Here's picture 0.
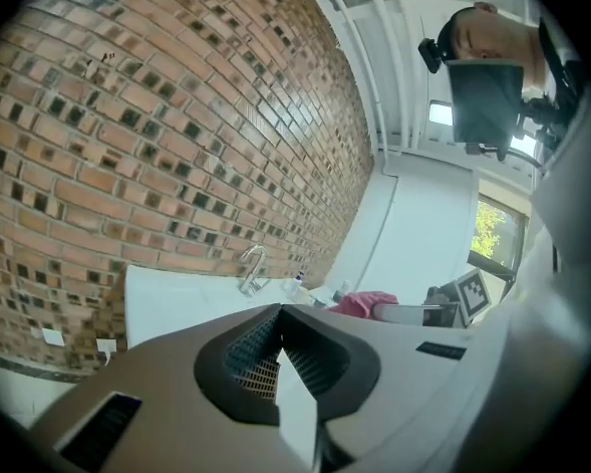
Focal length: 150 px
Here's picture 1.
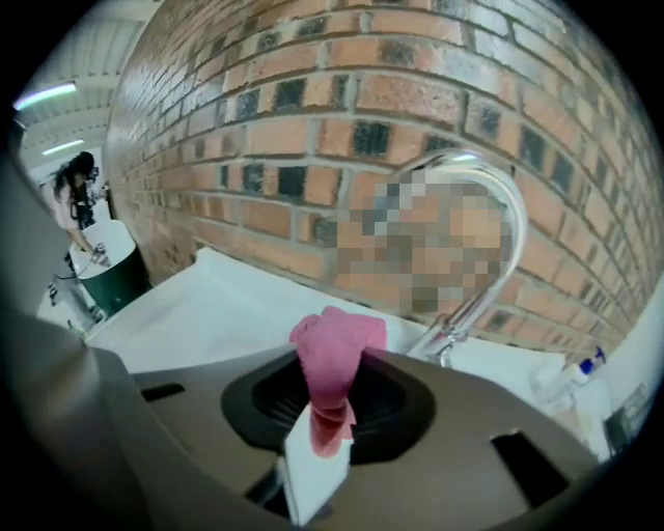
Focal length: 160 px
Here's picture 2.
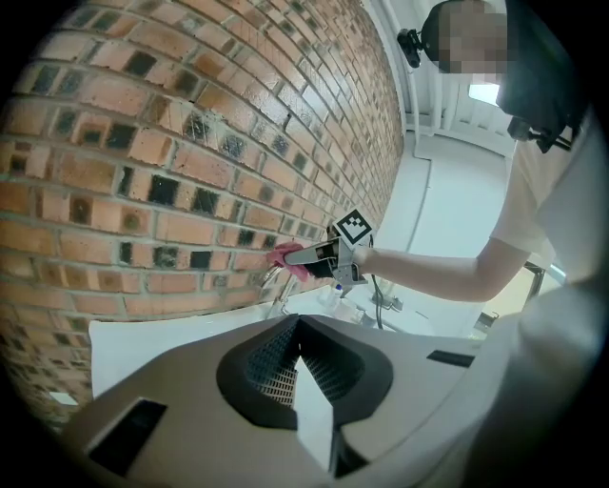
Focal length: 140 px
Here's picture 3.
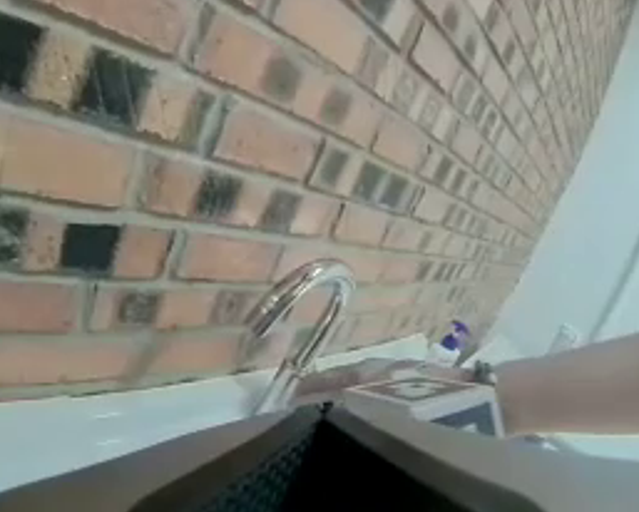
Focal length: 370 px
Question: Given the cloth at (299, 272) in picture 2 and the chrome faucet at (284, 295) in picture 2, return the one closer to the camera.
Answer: cloth

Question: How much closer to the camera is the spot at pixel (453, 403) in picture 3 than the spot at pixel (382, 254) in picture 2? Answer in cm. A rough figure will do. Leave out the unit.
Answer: 11

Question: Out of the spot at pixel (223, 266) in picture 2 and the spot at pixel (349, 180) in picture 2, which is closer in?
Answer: spot at pixel (223, 266) in picture 2

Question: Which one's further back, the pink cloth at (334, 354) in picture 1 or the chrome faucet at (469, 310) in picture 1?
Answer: chrome faucet

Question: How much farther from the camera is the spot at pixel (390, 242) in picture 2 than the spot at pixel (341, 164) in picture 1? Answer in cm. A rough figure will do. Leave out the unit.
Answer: 125

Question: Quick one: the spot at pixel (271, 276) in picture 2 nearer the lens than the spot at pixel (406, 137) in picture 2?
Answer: Yes

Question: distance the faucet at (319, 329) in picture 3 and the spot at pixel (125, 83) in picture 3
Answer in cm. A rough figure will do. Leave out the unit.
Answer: 32

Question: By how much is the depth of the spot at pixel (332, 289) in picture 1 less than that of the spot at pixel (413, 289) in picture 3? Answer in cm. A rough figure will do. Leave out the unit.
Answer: 48

